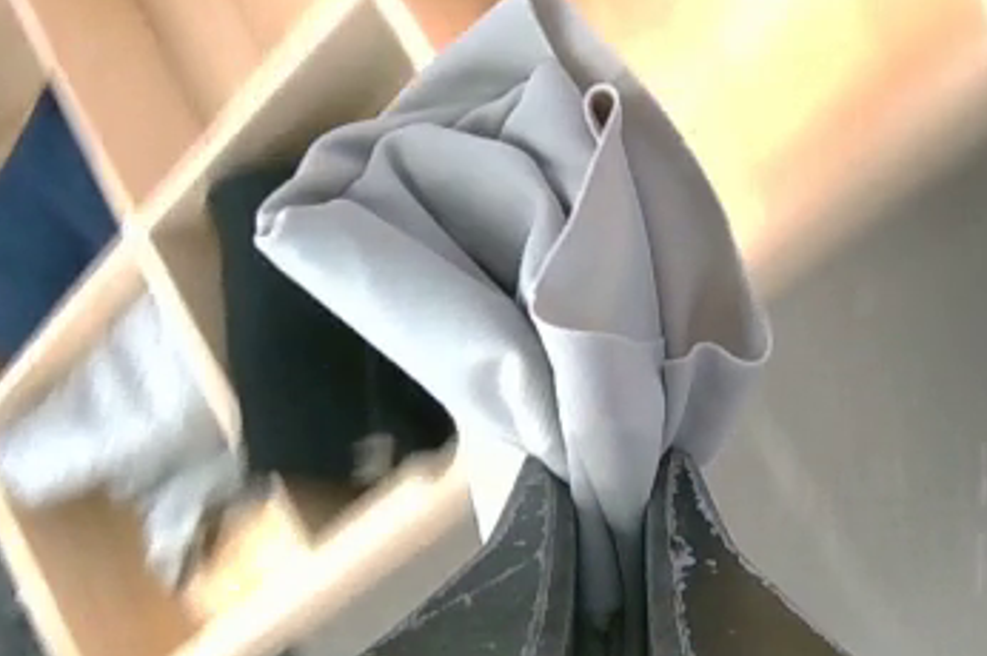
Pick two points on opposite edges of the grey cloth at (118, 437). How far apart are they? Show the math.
Actual size ≈ 6.2 cm
Endpoints: (66, 380), (204, 529)
Apparent size = sqrt((204 - 66)^2 + (529 - 380)^2) = 203 px
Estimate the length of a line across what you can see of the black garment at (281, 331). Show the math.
Actual size ≈ 7.7 cm
Endpoints: (208, 211), (361, 463)
Apparent size = sqrt((361 - 208)^2 + (463 - 211)^2) = 295 px
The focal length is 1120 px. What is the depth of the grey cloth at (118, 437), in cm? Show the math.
Depth = focal length * actual size / apparent size = 1120 * 6.2 / 203 = 34.2 cm
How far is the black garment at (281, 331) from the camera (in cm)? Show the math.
Depth = focal length * actual size / apparent size = 1120 * 7.7 / 295 = 29.2 cm
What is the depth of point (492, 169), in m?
0.137
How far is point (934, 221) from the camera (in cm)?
26.1
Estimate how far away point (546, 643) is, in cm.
8.6
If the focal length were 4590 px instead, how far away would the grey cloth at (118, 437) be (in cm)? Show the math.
Depth = focal length * actual size / apparent size = 4590 * 6.2 / 203 = 140.2 cm
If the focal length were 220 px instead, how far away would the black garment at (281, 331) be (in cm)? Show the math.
Depth = focal length * actual size / apparent size = 220 * 7.7 / 295 = 5.7 cm
